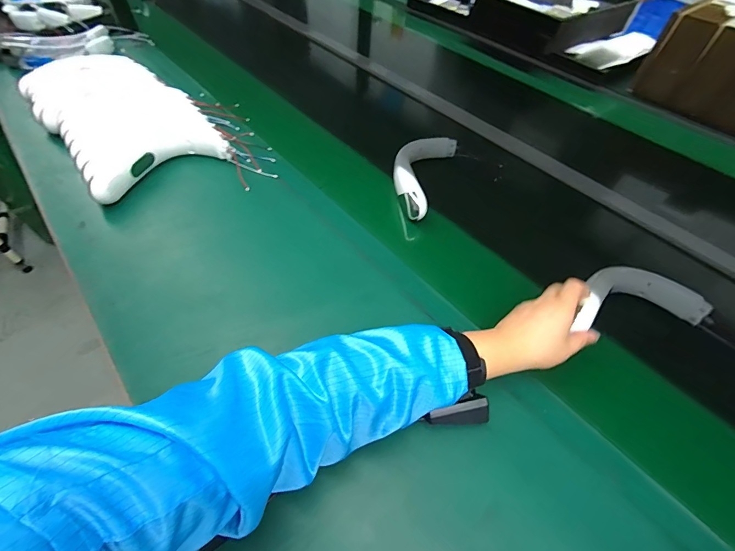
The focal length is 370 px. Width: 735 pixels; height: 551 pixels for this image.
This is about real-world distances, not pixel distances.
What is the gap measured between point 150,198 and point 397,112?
1.64 m

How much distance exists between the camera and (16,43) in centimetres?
89.2

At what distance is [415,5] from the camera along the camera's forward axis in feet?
4.10

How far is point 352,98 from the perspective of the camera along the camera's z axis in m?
1.93

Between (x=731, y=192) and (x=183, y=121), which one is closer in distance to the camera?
(x=183, y=121)

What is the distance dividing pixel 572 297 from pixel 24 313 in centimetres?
172.5

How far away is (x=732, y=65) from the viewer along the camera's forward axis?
0.82 m

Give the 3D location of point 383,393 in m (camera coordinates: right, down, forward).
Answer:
(0.014, 0.105, 0.327)

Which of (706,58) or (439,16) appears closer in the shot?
(706,58)

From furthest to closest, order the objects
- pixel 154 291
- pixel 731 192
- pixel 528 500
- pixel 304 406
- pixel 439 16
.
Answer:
pixel 439 16 → pixel 731 192 → pixel 154 291 → pixel 528 500 → pixel 304 406

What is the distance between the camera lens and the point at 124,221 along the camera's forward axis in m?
0.59

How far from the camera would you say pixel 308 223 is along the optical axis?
655 mm

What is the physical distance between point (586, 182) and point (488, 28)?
29.42 inches

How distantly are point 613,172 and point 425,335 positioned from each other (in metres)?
1.19

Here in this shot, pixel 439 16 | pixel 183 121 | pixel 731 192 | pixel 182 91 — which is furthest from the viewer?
pixel 439 16

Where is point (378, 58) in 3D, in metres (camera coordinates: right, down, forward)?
(0.055, -1.064, 1.795)

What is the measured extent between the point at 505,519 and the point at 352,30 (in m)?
1.91

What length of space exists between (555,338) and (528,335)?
3.1 cm

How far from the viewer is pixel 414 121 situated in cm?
202.2

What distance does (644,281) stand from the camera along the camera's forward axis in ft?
1.76

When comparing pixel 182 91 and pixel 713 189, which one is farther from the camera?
pixel 713 189

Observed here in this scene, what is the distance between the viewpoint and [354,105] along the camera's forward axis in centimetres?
194.2

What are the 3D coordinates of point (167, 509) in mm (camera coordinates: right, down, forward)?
(-111, 130, 202)
